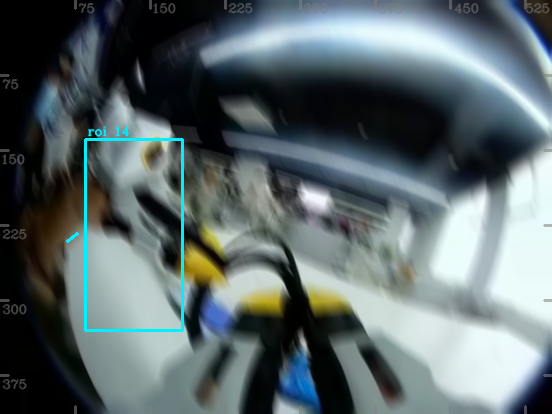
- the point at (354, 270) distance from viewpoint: 2.93 metres
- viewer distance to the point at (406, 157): 2.89 metres
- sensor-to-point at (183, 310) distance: 0.26 metres
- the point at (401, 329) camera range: 0.49 metres
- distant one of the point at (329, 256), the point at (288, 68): the point at (288, 68)
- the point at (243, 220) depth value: 2.95 metres
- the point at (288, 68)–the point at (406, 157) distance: 2.58 metres
